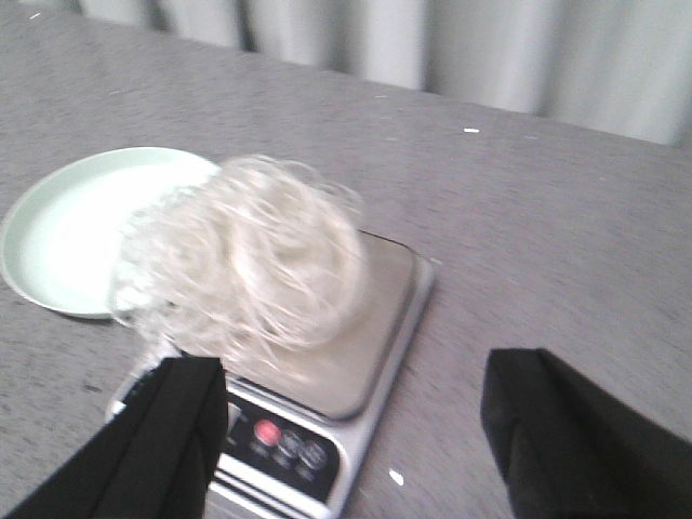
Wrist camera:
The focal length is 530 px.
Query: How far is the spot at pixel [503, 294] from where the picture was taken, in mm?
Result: 414
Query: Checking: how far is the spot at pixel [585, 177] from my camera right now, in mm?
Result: 508
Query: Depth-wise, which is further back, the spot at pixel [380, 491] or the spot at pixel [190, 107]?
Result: spot at pixel [190, 107]
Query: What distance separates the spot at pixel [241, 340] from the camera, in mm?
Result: 342
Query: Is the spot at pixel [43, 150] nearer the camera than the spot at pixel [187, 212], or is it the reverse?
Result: spot at pixel [187, 212]
